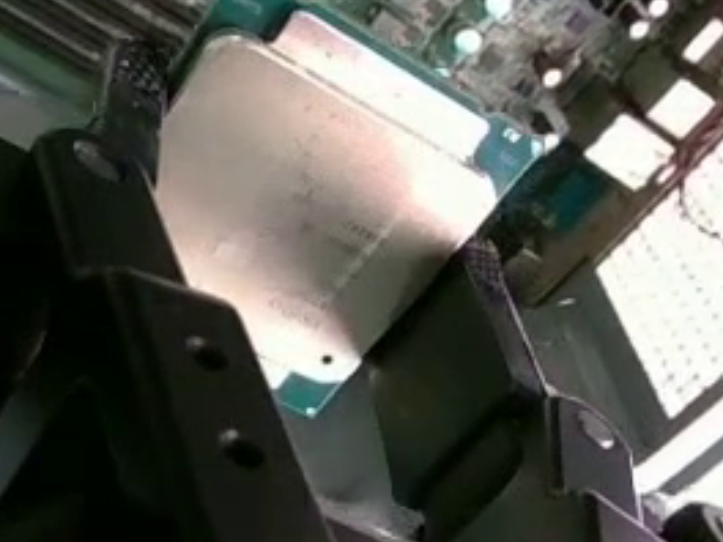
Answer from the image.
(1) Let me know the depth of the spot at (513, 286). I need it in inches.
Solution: 14.9 inches
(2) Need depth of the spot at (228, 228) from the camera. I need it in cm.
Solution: 14.6 centimeters
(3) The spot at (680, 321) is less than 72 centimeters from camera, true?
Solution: Yes
